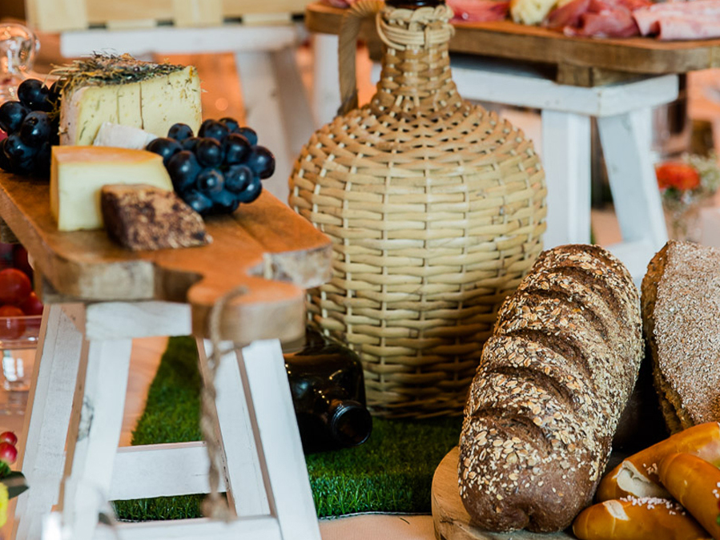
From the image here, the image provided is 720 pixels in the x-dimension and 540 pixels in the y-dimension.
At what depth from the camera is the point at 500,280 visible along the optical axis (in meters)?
1.34

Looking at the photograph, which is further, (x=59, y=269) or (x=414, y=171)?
(x=414, y=171)

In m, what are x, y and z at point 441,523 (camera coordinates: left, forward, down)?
(-0.07, 1.05, 0.20)

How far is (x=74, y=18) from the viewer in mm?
1908

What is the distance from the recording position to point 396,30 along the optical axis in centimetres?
132

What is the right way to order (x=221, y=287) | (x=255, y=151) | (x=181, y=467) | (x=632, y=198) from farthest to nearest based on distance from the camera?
(x=632, y=198)
(x=181, y=467)
(x=255, y=151)
(x=221, y=287)

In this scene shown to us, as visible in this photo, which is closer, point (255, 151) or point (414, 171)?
point (255, 151)

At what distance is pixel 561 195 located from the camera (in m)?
1.58

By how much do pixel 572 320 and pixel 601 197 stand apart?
100 cm

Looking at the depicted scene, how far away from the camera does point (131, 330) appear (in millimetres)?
857

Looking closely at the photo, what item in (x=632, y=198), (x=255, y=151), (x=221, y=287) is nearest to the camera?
(x=221, y=287)

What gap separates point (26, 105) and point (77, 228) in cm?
24

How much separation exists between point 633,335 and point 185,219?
496 millimetres

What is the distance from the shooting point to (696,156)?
6.49 feet

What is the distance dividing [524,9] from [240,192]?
838 mm

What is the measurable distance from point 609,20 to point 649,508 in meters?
0.74

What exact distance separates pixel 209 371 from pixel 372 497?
40 cm

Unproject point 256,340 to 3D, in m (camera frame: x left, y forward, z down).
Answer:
(0.06, 0.75, 0.04)

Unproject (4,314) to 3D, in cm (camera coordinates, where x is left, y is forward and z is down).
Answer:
(35, 130, 4)

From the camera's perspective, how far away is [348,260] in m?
1.32

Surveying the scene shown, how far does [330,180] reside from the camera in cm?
131

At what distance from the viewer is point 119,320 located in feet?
2.80

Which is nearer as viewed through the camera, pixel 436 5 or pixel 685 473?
pixel 685 473
